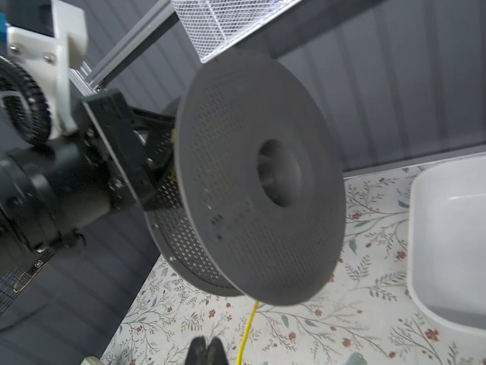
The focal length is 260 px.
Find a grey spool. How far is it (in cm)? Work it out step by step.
Position in the image: (257, 162)
Endpoints: (224, 56), (296, 303)
Size in the image = √((296 − 224)² + (303 − 56)²) = 257 px
True size ≈ 18.5 cm
Distance = focal length × true size ÷ size in the image = 260 × 18.5 ÷ 257 = 18.7 cm
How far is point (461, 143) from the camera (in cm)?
47.2
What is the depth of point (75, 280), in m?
0.662
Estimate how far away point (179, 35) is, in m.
0.550
